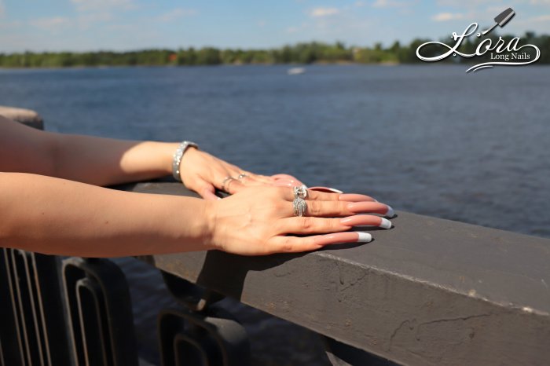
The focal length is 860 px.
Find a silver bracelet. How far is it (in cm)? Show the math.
Pixel: (179, 158)
Endpoints: (174, 178), (187, 141)
Size in the image = sqrt((187 - 174)**2 + (178 - 141)**2) = 39 px
True size ~ 4.8 cm
Distance from the camera = focal length * true size / size in the image = 860 * 4.8 / 39 = 105.8 cm
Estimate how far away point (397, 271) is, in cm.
71.9
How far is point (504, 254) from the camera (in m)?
0.734
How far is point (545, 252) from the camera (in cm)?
73.4
